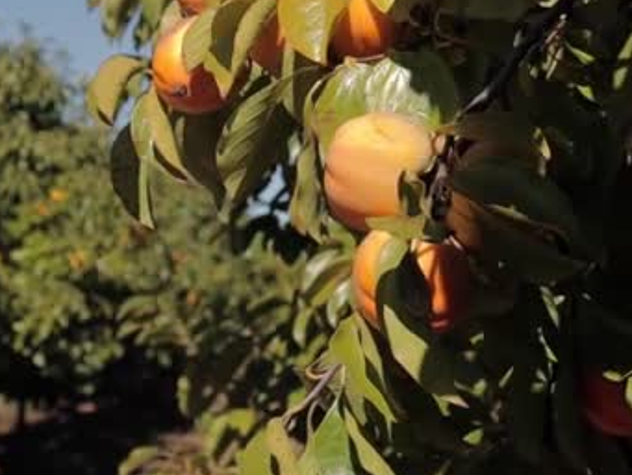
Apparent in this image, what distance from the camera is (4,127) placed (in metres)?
8.87

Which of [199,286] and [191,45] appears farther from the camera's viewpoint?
[199,286]

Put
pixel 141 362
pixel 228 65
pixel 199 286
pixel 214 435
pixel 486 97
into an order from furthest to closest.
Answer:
pixel 141 362 > pixel 199 286 > pixel 214 435 > pixel 228 65 > pixel 486 97

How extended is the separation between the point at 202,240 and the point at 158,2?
7.75 metres

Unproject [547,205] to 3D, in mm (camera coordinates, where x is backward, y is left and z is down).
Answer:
(-600, -125, -18)

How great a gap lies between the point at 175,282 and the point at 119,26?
6.37 meters

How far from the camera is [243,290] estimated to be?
24.6 ft

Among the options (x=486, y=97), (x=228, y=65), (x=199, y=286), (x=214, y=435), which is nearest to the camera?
(x=486, y=97)

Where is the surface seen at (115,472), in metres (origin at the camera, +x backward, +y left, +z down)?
(-8.75, 1.63, 1.91)

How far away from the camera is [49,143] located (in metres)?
9.28

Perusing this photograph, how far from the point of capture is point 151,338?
12.5 feet

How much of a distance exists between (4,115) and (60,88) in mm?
1605

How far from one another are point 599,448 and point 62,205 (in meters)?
7.86

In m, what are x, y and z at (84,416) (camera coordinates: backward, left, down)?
(-11.28, 2.43, 1.88)

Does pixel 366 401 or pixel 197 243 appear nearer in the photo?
pixel 366 401

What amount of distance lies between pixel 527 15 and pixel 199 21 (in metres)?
0.24

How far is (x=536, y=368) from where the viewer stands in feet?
2.46

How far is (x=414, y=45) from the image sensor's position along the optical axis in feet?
2.66

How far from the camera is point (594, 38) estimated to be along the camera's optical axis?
84 centimetres

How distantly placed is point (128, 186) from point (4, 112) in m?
9.16

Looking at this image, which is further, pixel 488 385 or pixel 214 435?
pixel 214 435

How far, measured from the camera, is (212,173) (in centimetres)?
93

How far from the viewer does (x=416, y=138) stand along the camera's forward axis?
679 millimetres
